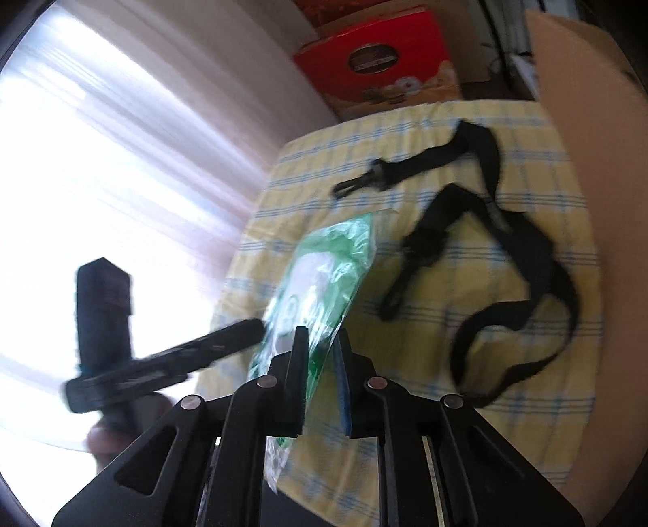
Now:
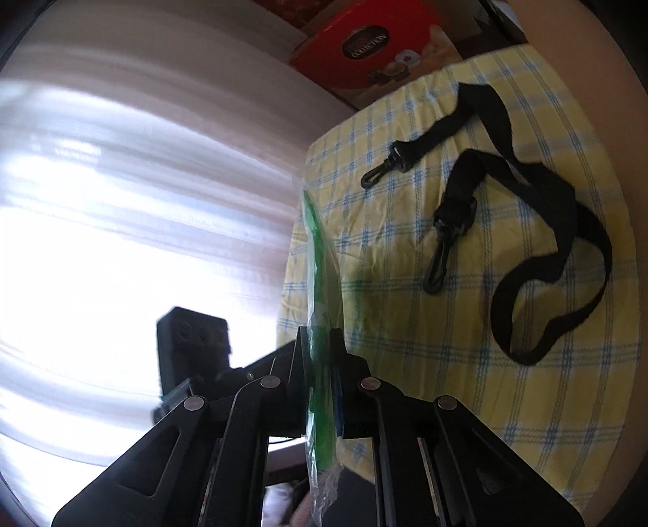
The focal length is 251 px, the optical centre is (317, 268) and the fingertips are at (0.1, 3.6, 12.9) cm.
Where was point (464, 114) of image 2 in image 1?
[458, 149]
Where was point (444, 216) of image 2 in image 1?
[414, 244]
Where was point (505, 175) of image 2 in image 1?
[485, 218]
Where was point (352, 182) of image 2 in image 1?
[321, 188]
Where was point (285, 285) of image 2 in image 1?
[227, 280]
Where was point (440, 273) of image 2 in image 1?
[397, 301]
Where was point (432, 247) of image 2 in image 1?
[393, 272]
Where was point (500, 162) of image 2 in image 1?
[480, 204]
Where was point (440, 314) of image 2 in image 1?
[389, 342]
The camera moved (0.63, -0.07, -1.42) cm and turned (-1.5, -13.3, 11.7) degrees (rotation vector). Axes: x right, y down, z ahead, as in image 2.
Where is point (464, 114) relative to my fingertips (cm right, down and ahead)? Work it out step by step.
In image 1: (458, 149)
Lens distortion: too large to triangulate
Estimated depth ≈ 15.1 cm
Right of the camera ≈ 12.2 cm
Down from the camera ≈ -12.8 cm
From the fingertips = (right, down, depth) - fingertips = (12.2, -12.8, 15.1) - (0.1, 3.6, 12.9) = (12.1, -16.4, 2.2) cm
If I closed now, would that point be between the fingertips? no
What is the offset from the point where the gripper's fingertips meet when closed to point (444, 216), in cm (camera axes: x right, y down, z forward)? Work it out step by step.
In image 1: (414, 244)
Lens distortion: too large to triangulate
Estimated depth ≈ 16.0 cm
Right of the camera ≈ 9.1 cm
Down from the camera ≈ -3.8 cm
From the fingertips = (right, down, depth) - fingertips = (9.1, -3.8, 16.0) - (0.1, 3.6, 12.9) = (9.0, -7.4, 3.1) cm
If I closed now, would that point be between the fingertips? no
